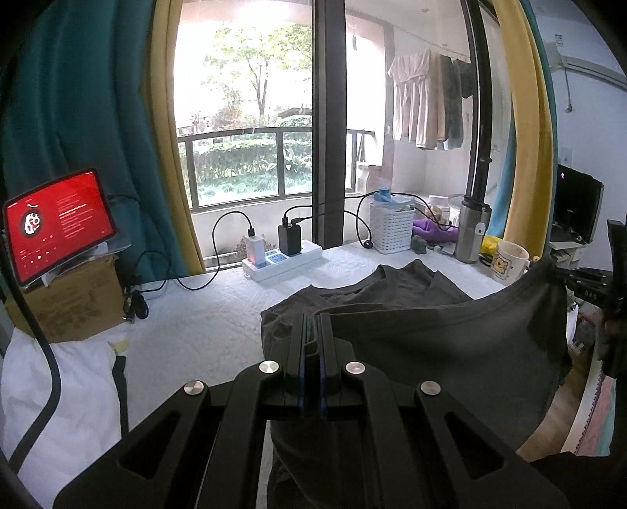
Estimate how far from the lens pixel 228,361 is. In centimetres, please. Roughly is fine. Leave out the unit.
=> 31
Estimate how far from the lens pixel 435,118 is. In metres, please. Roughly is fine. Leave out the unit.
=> 1.24
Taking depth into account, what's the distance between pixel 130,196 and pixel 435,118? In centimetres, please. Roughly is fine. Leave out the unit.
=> 166
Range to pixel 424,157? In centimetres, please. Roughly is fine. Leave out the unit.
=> 234
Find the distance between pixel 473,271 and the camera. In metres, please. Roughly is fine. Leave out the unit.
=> 0.51
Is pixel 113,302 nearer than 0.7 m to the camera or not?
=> Yes
